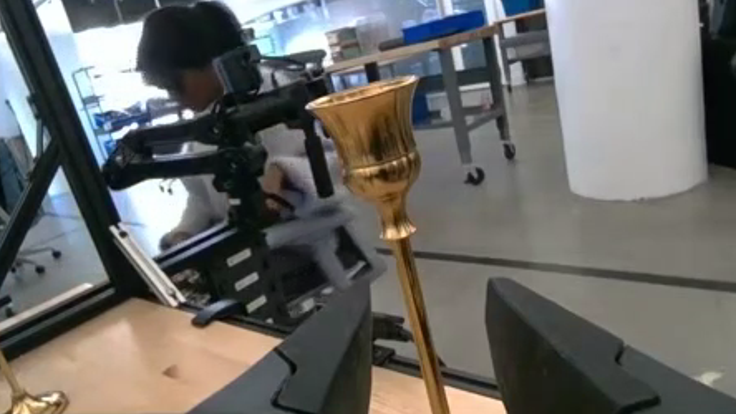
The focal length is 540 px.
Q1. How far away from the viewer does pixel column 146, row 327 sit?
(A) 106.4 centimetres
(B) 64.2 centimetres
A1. B

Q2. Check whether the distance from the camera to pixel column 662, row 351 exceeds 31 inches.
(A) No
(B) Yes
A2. B

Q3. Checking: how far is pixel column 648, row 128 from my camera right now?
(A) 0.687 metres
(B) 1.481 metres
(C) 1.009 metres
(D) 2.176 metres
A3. D

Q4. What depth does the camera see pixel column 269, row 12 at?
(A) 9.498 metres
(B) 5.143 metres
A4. B

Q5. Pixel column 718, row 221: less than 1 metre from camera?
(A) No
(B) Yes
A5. A

